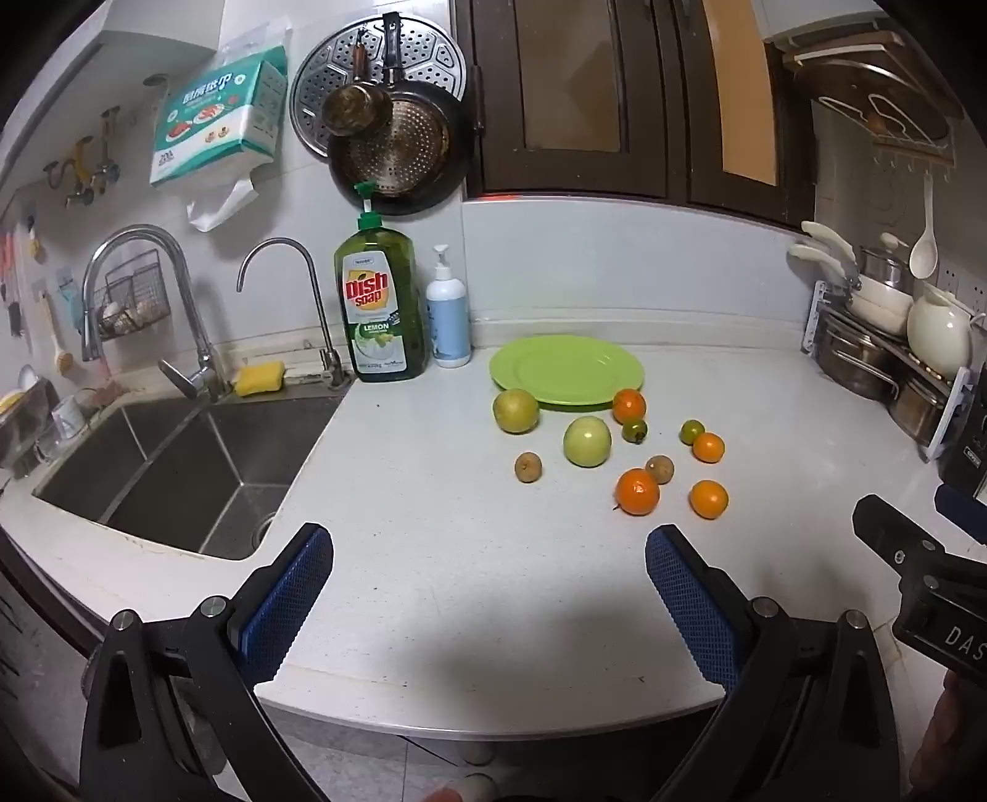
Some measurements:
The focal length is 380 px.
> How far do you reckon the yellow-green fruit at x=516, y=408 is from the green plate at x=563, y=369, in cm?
about 17.6 centimeters
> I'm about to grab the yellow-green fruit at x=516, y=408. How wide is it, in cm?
about 5.0 centimeters
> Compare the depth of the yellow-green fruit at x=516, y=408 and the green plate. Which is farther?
the green plate
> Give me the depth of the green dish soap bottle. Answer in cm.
about 45.3 centimeters
